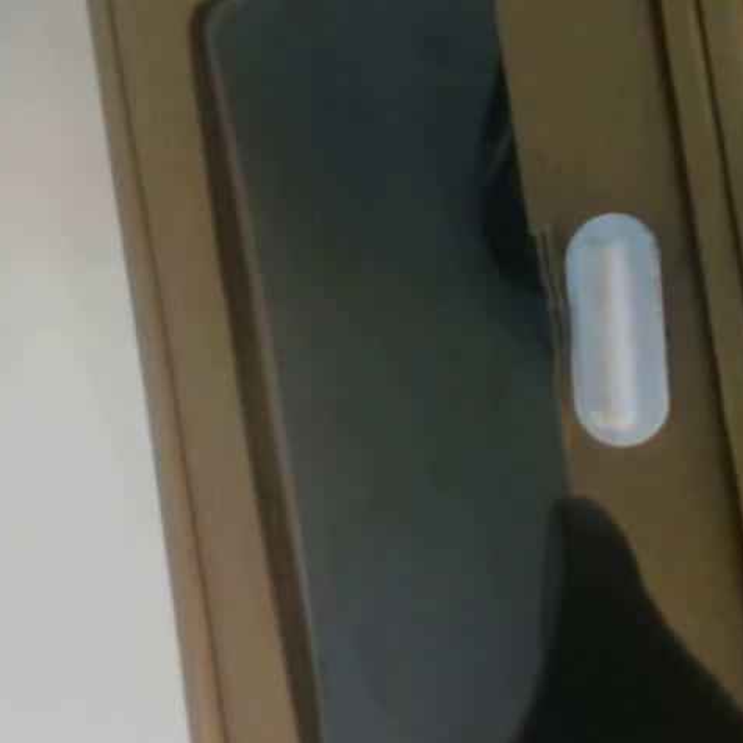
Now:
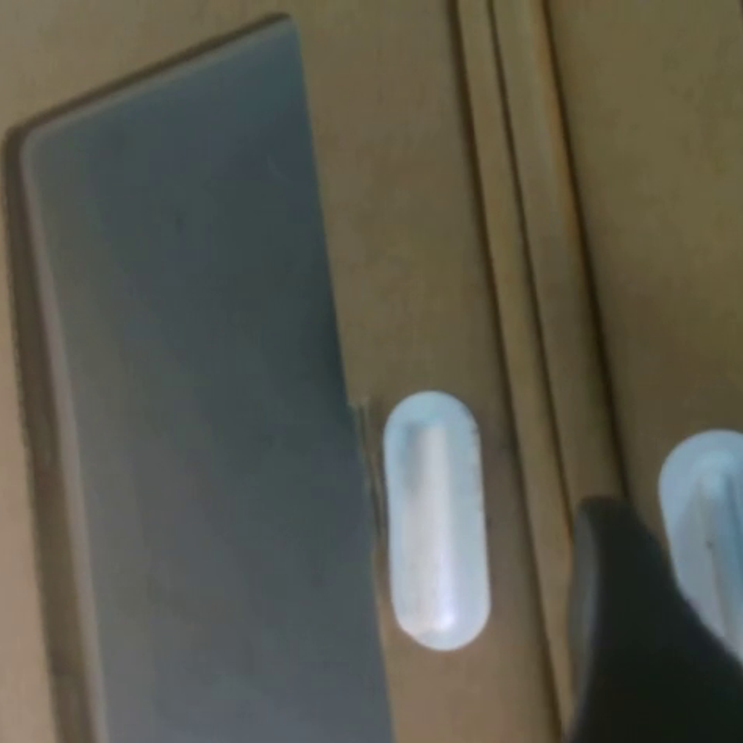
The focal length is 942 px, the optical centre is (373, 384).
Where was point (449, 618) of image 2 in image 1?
[629, 418]
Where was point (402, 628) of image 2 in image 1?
[584, 428]
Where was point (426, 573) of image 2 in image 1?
[608, 375]
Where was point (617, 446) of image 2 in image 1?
out of view
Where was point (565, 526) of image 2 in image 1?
out of view
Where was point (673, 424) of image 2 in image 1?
out of view
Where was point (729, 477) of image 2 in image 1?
out of view
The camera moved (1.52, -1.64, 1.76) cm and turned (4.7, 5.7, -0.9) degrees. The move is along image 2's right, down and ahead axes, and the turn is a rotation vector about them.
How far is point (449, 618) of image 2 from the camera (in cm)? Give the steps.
In image 1: (629, 418)
Lens distortion: small
Without the rotation = (629, 418) rotated by (-4.7, -5.7, 0.9) degrees = (531, 497)
Parallax in y = 497 − 618 = -121 px
Pixels from centre = 497 − 384 = 113 px
Depth = (focal length × move down − pixels from centre × move ahead) ÷ parallax = (942 × (-1.64) − 113 × 1.76) ÷ (-121) = (-1544.88 − 198.88) ÷ (-121) = -1743.76 ÷ (-121) = 14.4 cm
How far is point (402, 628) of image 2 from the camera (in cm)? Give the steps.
In image 1: (584, 428)
Lens distortion: small
Without the rotation = (584, 428) rotated by (-4.7, -5.7, 0.9) degrees = (487, 507)
Parallax in y = 507 − 628 = -121 px
Pixels from centre = 507 − 384 = 123 px
Depth = (focal length × move down − pixels from centre × move ahead) ÷ parallax = (942 × (-1.64) − 123 × 1.76) ÷ (-121) = (-1544.88 − 216.48) ÷ (-121) = -1761.36 ÷ (-121) = 14.6 cm
